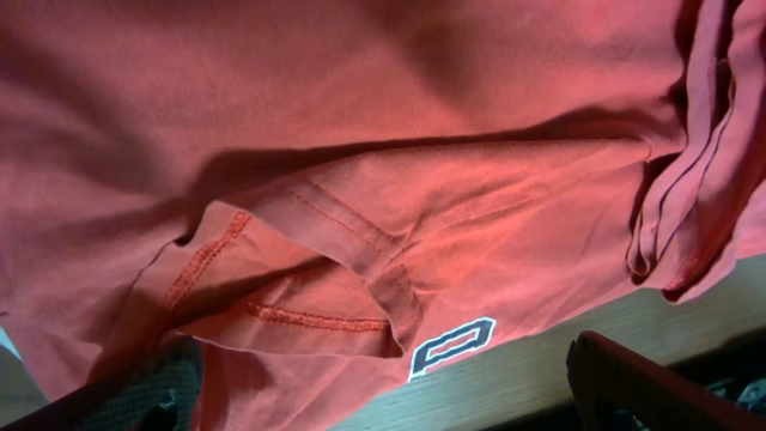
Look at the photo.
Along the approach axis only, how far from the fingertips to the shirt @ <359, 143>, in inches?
2.1 inches

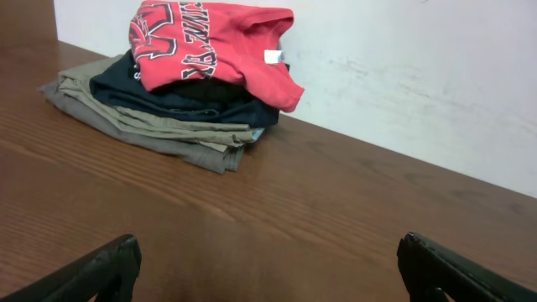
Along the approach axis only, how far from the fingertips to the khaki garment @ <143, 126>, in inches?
11.2 inches

